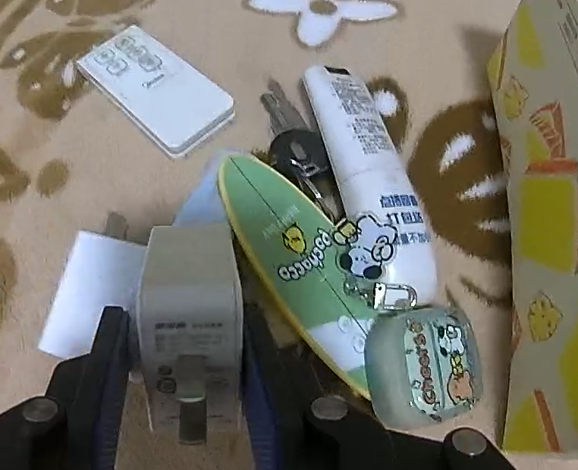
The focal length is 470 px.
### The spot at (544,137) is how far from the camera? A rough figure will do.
Somewhere near 0.21m.

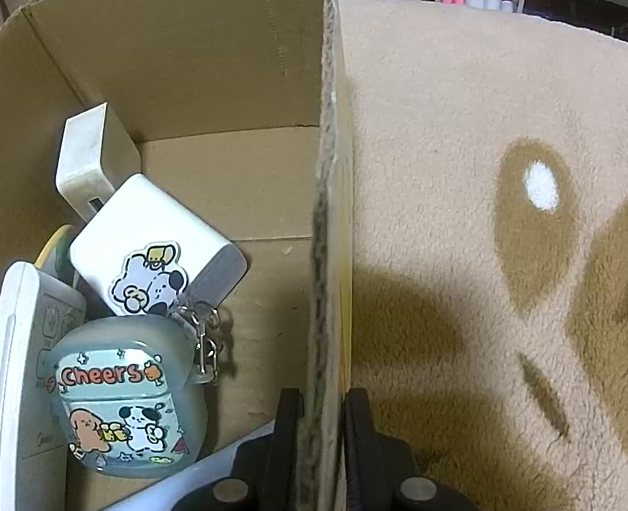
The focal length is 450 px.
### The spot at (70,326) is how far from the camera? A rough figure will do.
Somewhere near 0.15m.

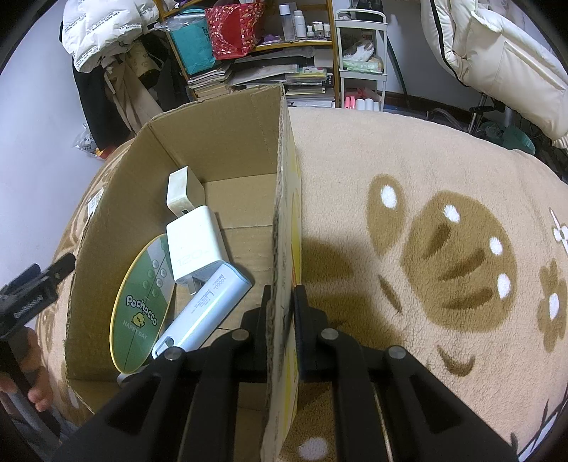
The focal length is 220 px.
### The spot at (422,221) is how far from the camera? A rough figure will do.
Somewhere near 0.19m.

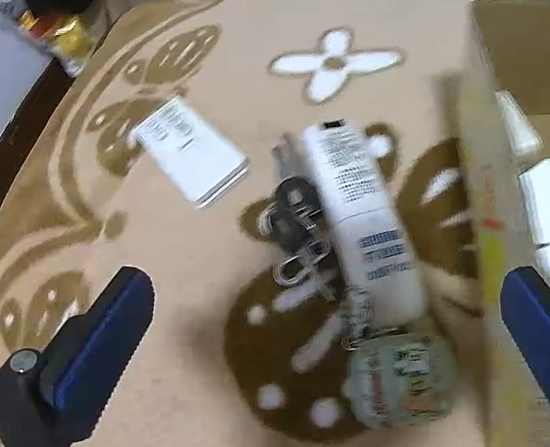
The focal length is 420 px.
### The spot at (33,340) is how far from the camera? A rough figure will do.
Somewhere near 0.29m.

